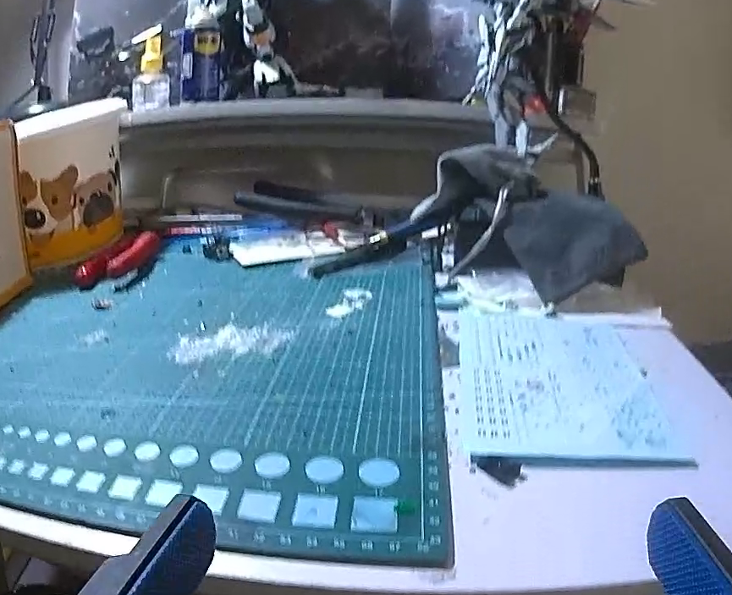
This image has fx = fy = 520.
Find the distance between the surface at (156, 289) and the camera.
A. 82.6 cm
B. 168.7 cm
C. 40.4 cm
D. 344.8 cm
C
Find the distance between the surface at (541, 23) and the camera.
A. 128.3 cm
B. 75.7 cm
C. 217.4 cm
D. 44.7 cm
D
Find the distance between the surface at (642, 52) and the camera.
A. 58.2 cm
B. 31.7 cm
A
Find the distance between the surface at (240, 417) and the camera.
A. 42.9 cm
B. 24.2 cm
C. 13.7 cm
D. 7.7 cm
B
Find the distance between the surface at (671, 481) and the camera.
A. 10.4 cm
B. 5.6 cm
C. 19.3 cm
C
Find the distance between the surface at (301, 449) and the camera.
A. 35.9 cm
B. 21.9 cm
B
